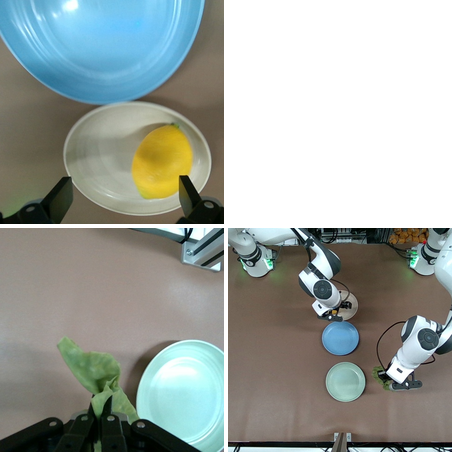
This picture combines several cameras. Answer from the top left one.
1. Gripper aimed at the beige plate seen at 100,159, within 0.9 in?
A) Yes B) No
B) No
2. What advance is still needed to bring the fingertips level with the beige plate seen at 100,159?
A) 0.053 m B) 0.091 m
B) 0.091 m
